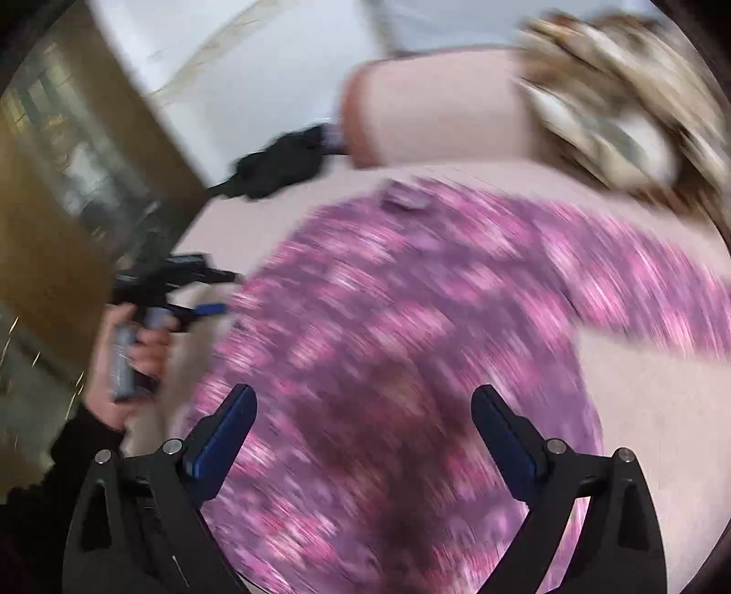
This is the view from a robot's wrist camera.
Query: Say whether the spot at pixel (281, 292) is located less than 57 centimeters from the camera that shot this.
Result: yes
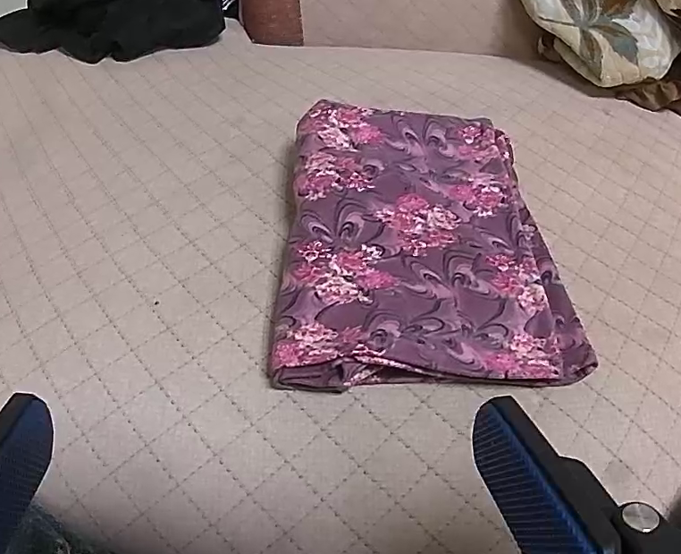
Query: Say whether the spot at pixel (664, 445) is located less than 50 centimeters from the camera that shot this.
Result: yes
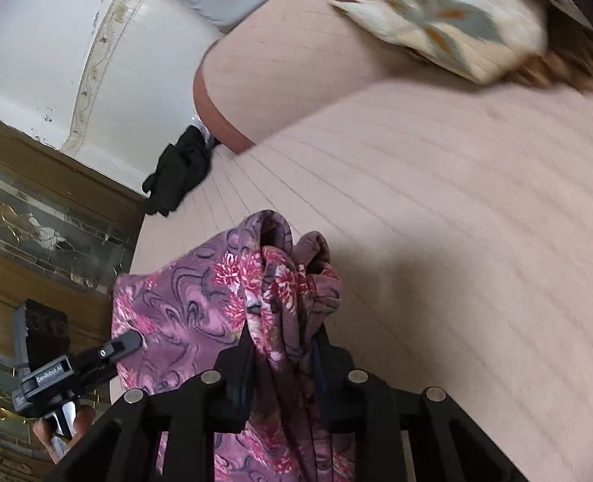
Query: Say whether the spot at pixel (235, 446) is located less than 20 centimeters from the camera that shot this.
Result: yes
